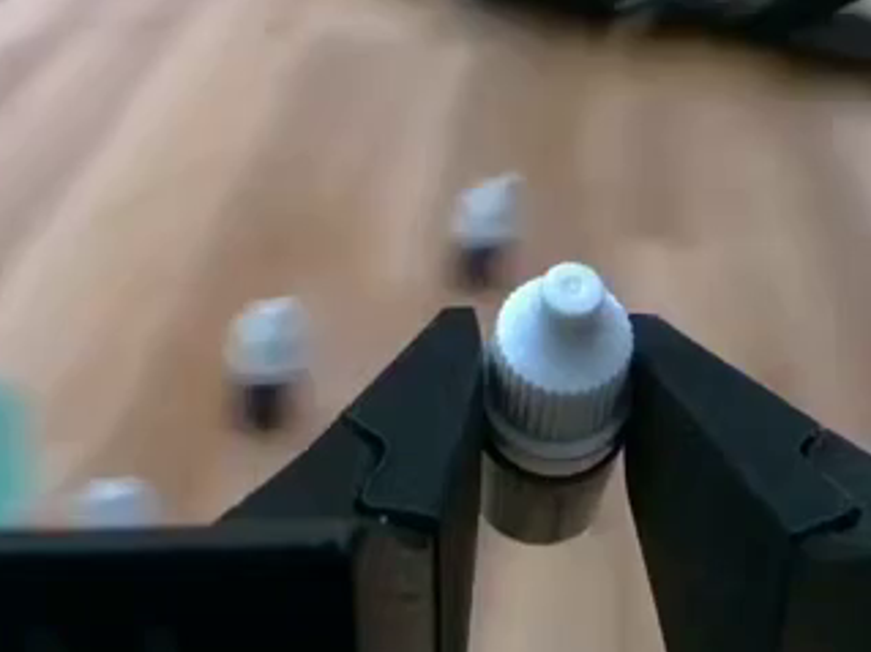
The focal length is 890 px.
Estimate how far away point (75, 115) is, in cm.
37.7
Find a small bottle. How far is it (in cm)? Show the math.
Location: (268, 336)
Endpoints: (227, 361), (303, 365)
Size in the image = sqrt((303 - 227)^2 + (365 - 361)^2) = 76 px
Actual size: about 2.3 cm
Distance = focal length * actual size / size in the image = 890 * 2.3 / 76 = 26.9 cm
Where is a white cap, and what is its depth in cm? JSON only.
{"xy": [566, 336], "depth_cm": 9.1}
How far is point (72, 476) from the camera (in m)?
0.253
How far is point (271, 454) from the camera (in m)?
0.272
